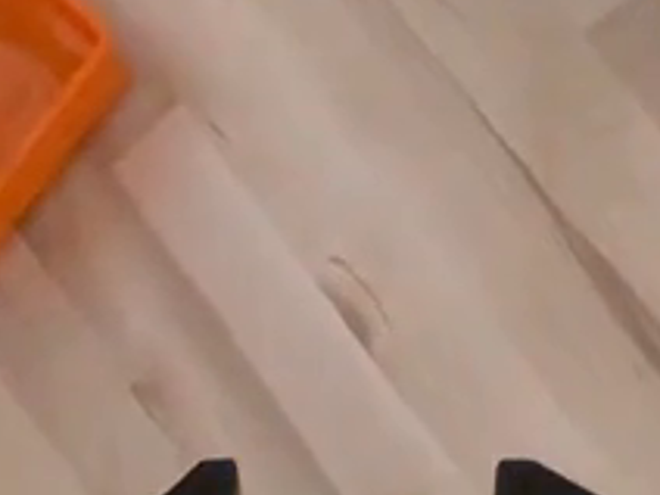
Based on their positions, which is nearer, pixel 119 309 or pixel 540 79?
pixel 540 79

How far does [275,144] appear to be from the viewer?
418 millimetres

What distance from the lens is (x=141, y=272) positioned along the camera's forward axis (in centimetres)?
42.9

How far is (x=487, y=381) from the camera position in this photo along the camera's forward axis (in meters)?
0.397

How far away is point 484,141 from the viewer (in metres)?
0.400

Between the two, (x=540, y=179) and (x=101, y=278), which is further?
(x=101, y=278)

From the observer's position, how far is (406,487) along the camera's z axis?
0.402 meters

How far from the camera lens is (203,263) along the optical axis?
1.389ft

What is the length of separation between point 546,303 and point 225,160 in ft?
0.466

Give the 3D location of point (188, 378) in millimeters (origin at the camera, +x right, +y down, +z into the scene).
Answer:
(-60, 55, 423)

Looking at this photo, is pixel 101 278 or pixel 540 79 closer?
pixel 540 79

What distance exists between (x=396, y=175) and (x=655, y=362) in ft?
0.400

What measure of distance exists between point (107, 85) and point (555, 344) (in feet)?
0.671

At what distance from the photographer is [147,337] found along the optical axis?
428mm

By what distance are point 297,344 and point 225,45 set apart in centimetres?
12.7

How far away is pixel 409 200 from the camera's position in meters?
0.406

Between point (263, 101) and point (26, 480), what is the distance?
196mm

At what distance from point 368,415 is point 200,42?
0.169m

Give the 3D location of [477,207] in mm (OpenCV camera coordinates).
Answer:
(57, -15, 400)

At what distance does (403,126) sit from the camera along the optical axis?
407 millimetres

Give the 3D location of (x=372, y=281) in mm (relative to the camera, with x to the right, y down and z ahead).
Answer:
(16, 14, 408)
